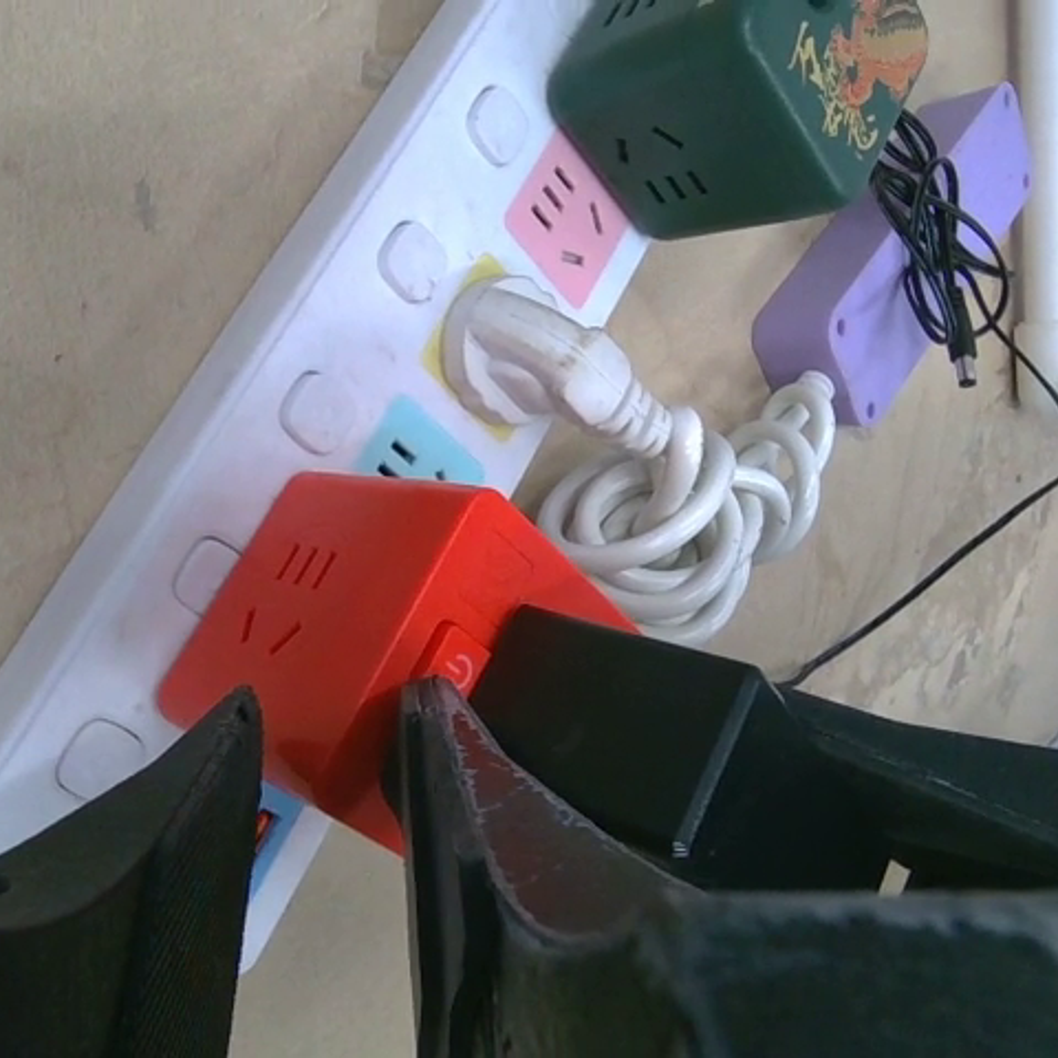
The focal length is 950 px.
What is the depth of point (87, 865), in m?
0.080
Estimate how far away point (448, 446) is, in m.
0.223
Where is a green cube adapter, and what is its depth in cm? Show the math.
Position in the image: (726, 100)
Endpoints: (556, 119), (895, 119)
Apparent span = 895 - 556 = 339 px
Actual span ≈ 7.6 cm
Distance = focal length * actual span / apparent span = 950 * 7.6 / 339 = 21.3 cm
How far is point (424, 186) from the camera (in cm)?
21.2
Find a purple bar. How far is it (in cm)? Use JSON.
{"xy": [836, 325], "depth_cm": 31.4}
